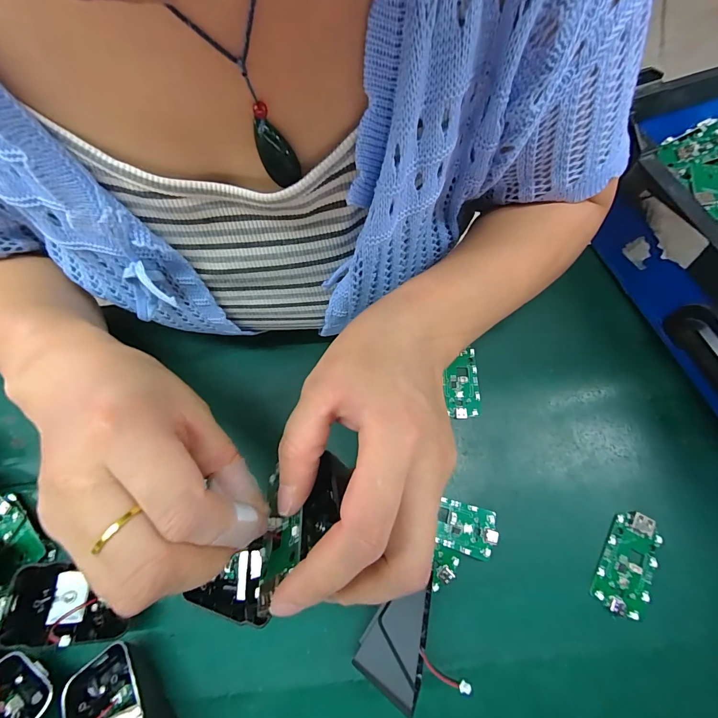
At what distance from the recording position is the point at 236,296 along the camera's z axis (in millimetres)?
225

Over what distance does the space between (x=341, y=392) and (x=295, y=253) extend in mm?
99

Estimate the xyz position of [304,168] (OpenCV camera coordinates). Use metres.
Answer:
(-0.026, -0.090, 0.165)

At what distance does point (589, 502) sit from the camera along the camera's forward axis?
0.812 ft

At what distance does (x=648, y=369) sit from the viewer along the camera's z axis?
27.7 centimetres

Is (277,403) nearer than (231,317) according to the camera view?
No

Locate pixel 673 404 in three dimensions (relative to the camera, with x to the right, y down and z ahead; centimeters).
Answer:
(23.9, 3.4, 26.6)

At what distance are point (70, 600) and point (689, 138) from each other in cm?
60.4

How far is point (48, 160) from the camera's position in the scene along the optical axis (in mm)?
144

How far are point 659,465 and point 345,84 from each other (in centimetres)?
31.1

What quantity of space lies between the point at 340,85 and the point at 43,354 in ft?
0.592

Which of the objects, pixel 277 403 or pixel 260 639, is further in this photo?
pixel 277 403

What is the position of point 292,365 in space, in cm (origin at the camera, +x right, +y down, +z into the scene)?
(-5.6, 0.5, 29.4)

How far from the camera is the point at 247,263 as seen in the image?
204mm

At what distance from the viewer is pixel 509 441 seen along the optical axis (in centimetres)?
26.6

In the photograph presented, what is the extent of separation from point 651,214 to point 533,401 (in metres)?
0.157

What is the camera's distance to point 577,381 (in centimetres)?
27.5

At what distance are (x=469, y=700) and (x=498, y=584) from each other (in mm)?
66

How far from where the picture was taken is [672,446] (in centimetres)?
25.7

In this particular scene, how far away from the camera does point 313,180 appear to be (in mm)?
164

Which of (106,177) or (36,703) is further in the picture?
(36,703)
